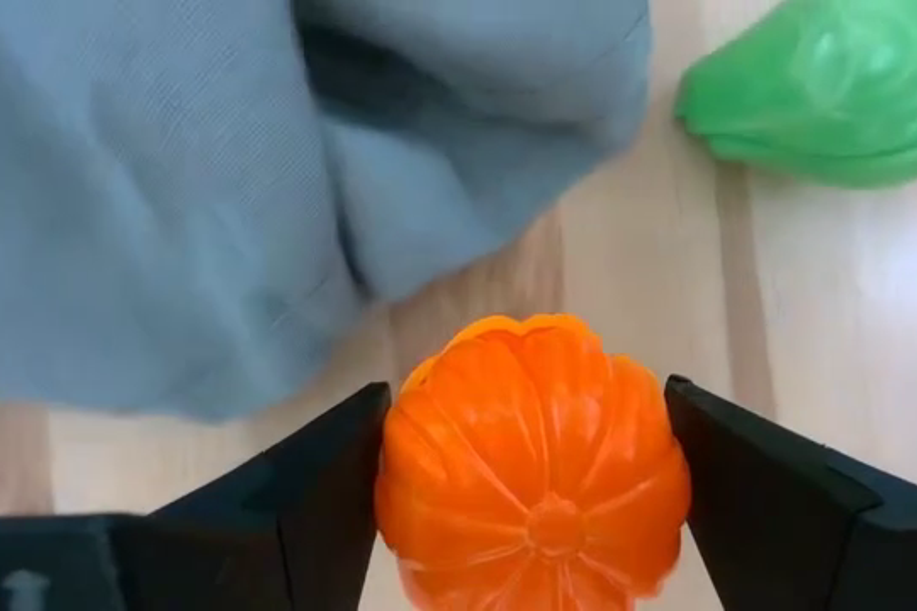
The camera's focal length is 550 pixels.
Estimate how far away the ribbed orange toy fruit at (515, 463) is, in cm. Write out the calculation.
Real span ~ 4.5 cm
Edge pixels: (382, 463), (685, 463)
Span in pixels = 685 - 382 = 303 px
Distance = focal length * real span / span in pixels = 550 * 4.5 / 303 = 8.2 cm
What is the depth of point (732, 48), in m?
0.127
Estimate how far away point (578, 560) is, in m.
0.075
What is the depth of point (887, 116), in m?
0.110
